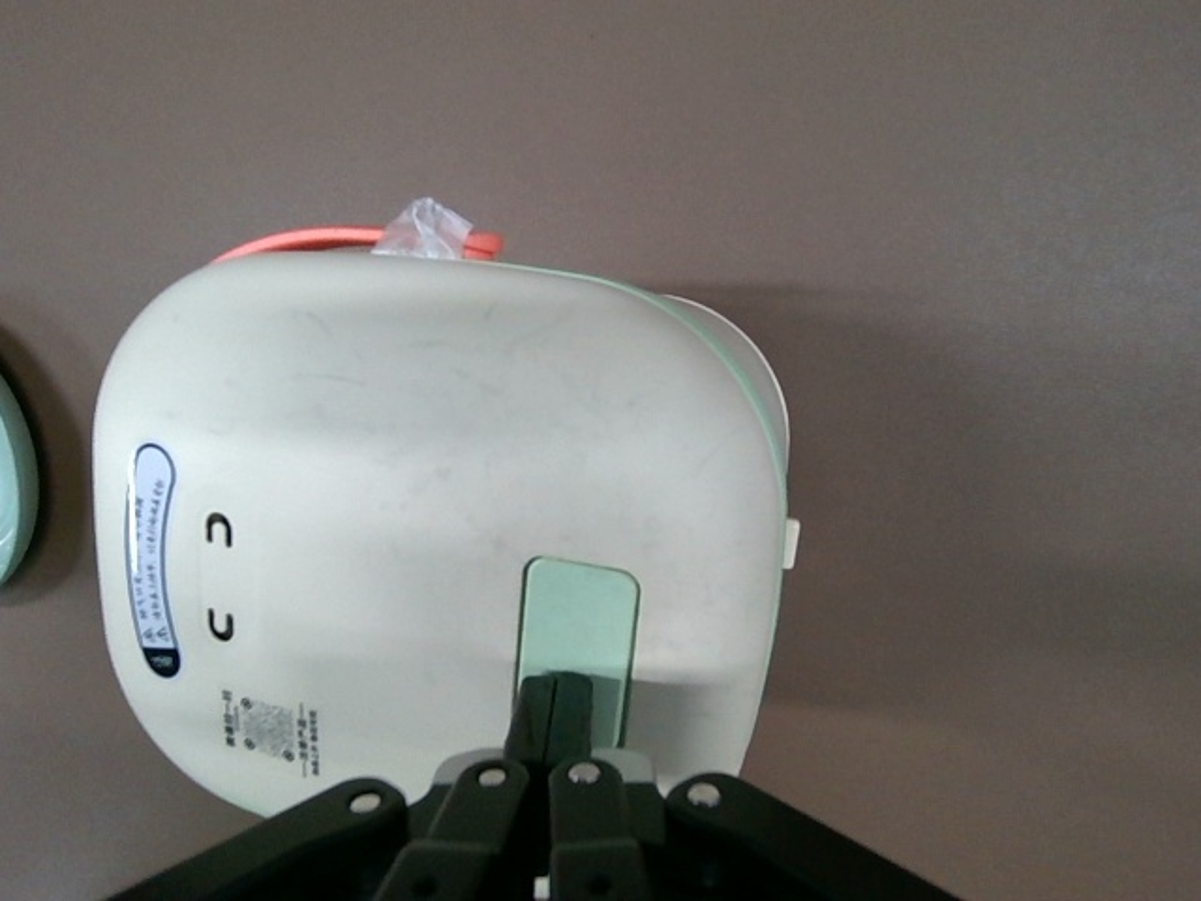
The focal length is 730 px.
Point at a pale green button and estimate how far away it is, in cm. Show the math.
Location: (577, 605)
Edge pixels: (519, 646), (631, 659)
Size in the image = √((631 - 519)² + (659 - 646)²) = 113 px
Physical size ≈ 2.4 cm
Depth = focal length · physical size / size in the image = 730 · 2.4 / 113 = 15.5 cm
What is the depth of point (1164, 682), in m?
0.290
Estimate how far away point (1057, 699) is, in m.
0.303
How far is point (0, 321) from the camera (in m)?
0.430
